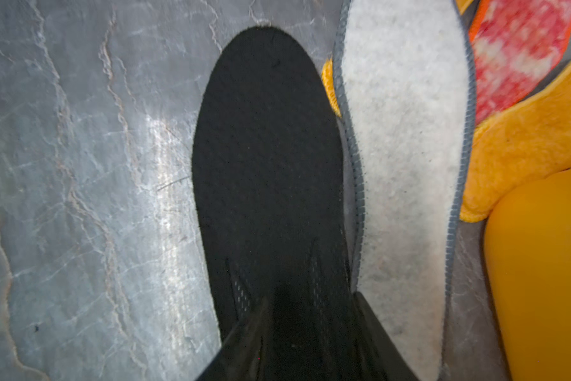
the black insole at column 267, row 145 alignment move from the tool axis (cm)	left: 2; up: 5
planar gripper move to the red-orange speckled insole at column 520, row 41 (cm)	right: 16; up: 11
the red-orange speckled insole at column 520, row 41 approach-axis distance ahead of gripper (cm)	12
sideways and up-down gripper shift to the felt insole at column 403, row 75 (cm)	right: 6; up: 9
